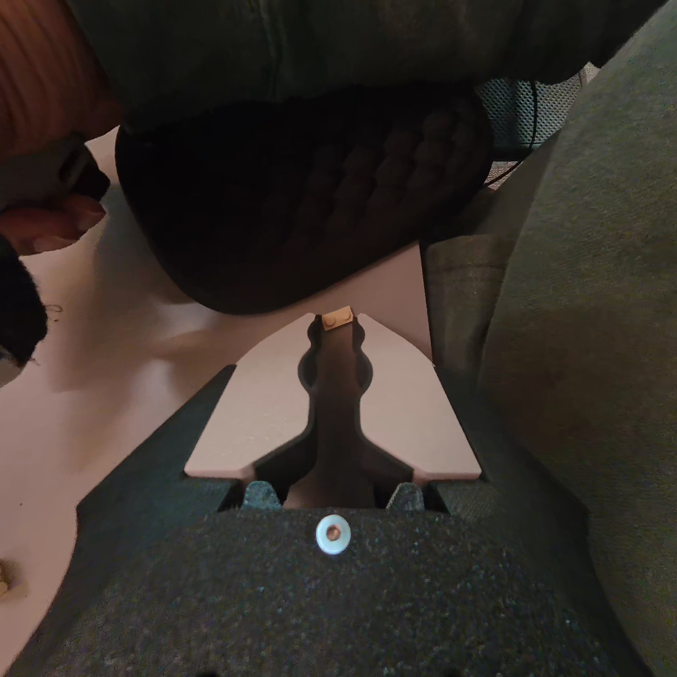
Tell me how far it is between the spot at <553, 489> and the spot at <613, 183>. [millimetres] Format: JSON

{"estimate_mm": 71}

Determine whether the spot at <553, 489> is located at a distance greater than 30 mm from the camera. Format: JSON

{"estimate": true}

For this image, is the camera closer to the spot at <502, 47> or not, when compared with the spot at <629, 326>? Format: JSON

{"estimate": false}

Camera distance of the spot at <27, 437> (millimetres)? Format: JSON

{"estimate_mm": 135}

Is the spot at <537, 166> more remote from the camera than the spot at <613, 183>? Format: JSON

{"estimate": true}

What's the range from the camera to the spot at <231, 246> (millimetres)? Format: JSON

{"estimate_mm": 129}

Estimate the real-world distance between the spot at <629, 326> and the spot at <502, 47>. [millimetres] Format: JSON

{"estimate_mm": 137}

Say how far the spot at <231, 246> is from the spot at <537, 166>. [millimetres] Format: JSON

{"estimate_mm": 154}

